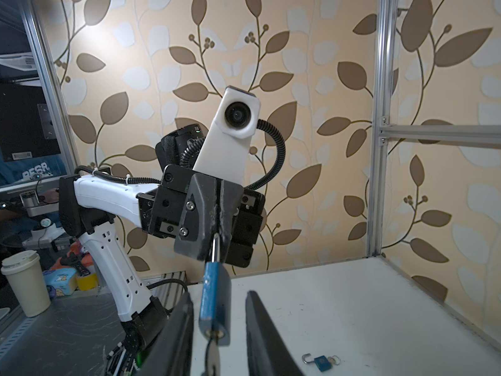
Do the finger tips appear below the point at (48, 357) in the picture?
no

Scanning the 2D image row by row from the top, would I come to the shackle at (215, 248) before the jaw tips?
yes

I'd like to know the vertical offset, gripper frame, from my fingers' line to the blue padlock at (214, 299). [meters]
0.006 m up

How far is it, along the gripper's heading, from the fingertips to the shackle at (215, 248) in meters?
0.025 m

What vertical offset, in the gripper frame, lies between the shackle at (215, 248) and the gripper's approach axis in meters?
0.007 m up

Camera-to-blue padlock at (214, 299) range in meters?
0.089 m

